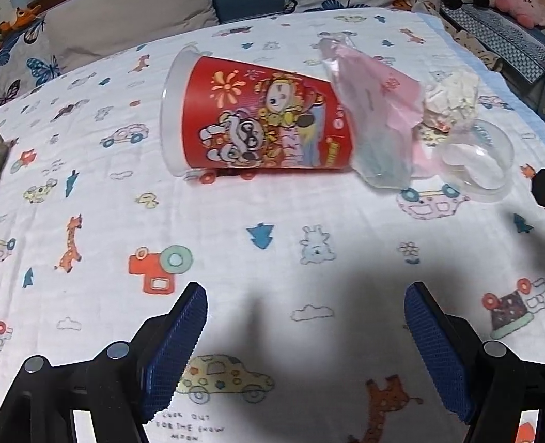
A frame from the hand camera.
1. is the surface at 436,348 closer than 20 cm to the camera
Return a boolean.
True
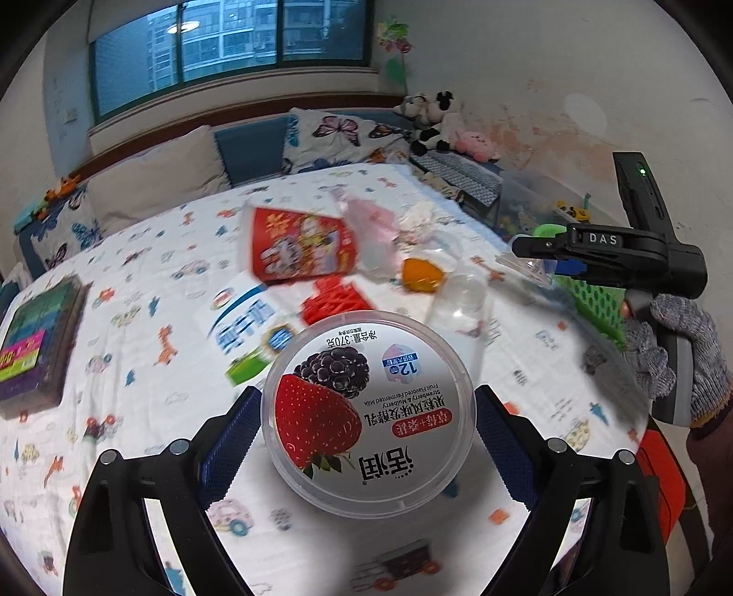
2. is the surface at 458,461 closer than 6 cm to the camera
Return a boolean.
False
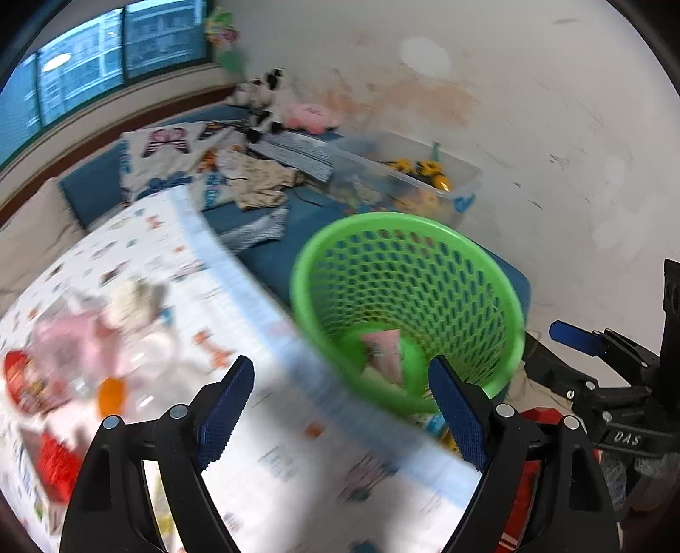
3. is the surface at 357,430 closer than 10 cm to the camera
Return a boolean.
False
